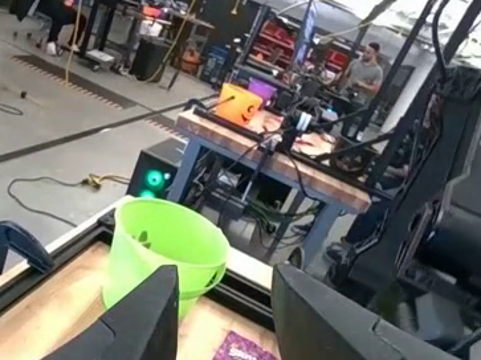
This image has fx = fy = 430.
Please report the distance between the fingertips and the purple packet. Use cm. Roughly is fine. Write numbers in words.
Forty-five centimetres

